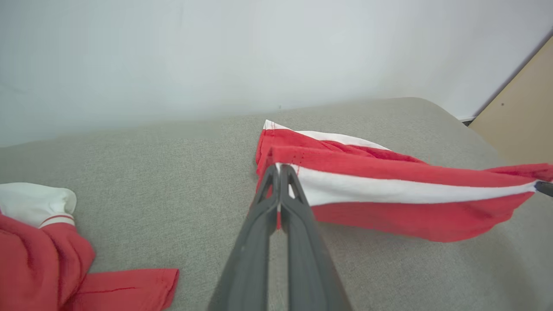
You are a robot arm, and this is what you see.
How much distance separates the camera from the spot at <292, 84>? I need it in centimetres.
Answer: 56.2 cm
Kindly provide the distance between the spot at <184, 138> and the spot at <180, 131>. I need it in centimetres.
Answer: 2.3 cm
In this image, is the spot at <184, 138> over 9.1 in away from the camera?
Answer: yes
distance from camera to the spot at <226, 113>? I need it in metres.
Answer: 0.549 m
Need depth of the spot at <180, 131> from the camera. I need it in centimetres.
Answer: 34.3 cm
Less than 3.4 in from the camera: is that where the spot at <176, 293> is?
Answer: no
